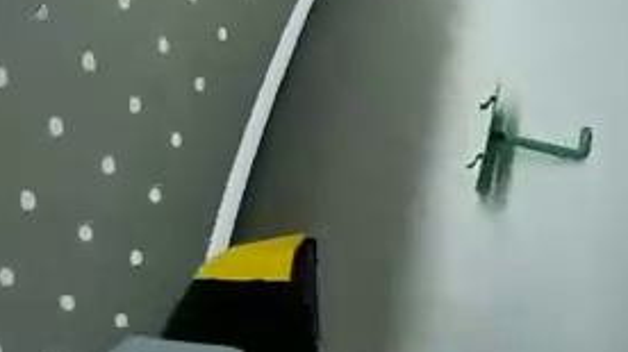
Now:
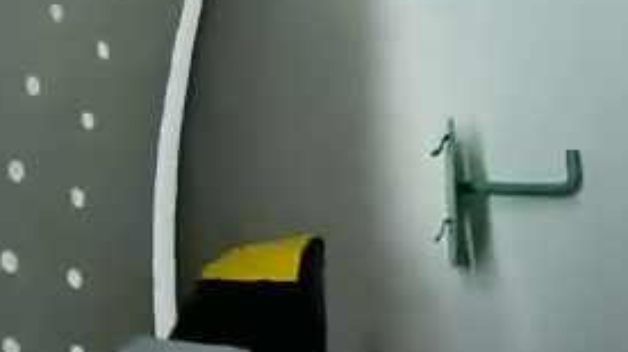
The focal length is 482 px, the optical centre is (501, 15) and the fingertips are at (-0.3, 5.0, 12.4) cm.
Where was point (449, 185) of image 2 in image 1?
[487, 130]
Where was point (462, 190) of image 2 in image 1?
[496, 137]
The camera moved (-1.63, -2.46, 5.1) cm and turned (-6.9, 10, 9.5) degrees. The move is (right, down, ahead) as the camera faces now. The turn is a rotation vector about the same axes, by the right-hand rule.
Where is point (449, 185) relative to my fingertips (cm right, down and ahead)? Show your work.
In image 1: (487, 130)
Lens distortion: small
Without the rotation = (487, 130) rotated by (6.9, -10, -9.5) degrees = (418, 79)
Disparity in y = 79 − 185 = -106 px
Pixels from centre = 79 − 15 = 64 px
Depth = (focal length × move down − pixels from centre × move ahead) / disparity = (482 × (-2.46) − 64 × 5.1) / (-106) = (-1185.72 − 326.4) / (-106) = -1512.12 / (-106) = 14.3 cm
Right of the camera ≈ -1.6 cm
Down from the camera ≈ 5.3 cm
From the fingertips = (right, down, depth) − fingertips = (-1.6, 5.3, 14.3) − (-0.3, 5.0, 12.4) = (-1.3, 0.3, 1.9) cm
If I closed now, would that point be between the fingertips? no
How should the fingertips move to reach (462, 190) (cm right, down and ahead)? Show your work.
In image 1: (496, 137)
Lens distortion: small
Without the rotation = (496, 137) rotated by (6.9, -10, -9.5) degrees = (428, 84)
Disparity in y = 84 − 190 = -106 px
Pixels from centre = 84 − 15 = 69 px
Depth = (focal length × move down − pixels from centre × move ahead) / disparity = (482 × (-2.46) − 69 × 5.1) / (-106) = (-1185.72 − 351.9) / (-106) = -1537.62 / (-106) = 14.5 cm
Right of the camera ≈ -1.2 cm
Down from the camera ≈ 5.6 cm
From the fingertips = (right, down, depth) − fingertips = (-1.2, 5.6, 14.5) − (-0.3, 5.0, 12.4) = (-0.9, 0.6, 2.1) cm
If I closed now, would that point be between the fingertips? no
